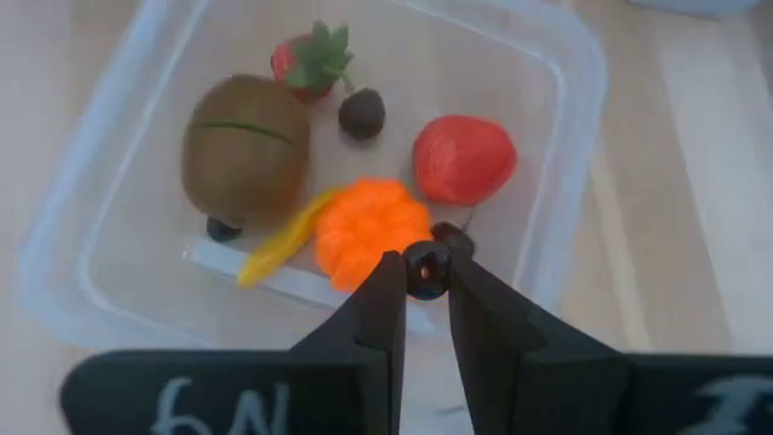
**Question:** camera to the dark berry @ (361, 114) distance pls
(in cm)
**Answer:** 20.2 cm

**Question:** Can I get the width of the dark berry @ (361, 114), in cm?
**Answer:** 2.5 cm

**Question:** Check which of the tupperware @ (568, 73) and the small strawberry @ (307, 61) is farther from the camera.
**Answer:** the tupperware

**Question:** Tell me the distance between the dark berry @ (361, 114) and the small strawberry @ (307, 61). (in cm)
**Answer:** 3.7 cm

